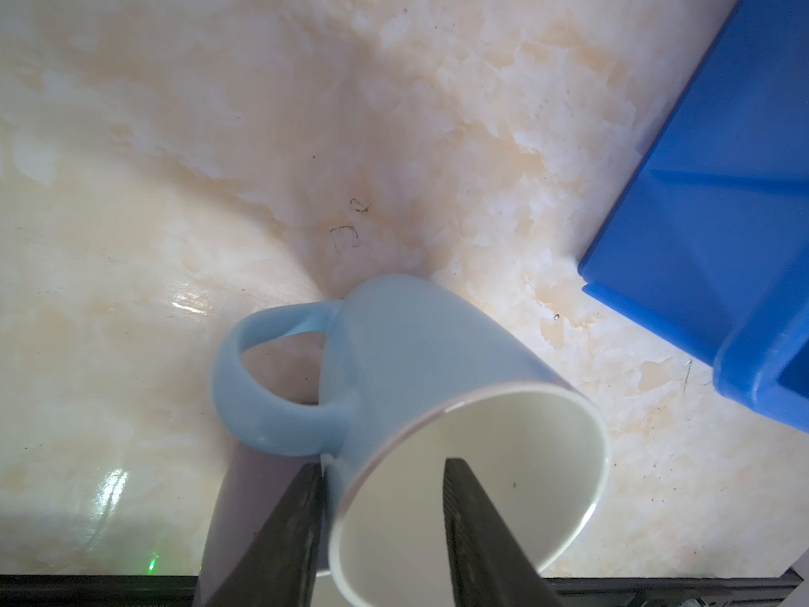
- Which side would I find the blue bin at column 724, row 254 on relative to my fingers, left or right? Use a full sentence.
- For alignment with the blue bin at column 724, row 254, the direction of travel is right.
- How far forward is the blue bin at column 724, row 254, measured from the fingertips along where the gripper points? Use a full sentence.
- Projected onto the approach axis, the distance from the fingertips to the blue bin at column 724, row 254 comes to 0.063 m.
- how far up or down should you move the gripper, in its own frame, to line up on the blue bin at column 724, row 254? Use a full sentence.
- In the gripper's own frame, the vertical correction needed to align with the blue bin at column 724, row 254 is 0.040 m up.
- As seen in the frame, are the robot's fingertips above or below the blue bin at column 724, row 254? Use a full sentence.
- In the frame, the robot's fingertips are below the blue bin at column 724, row 254.
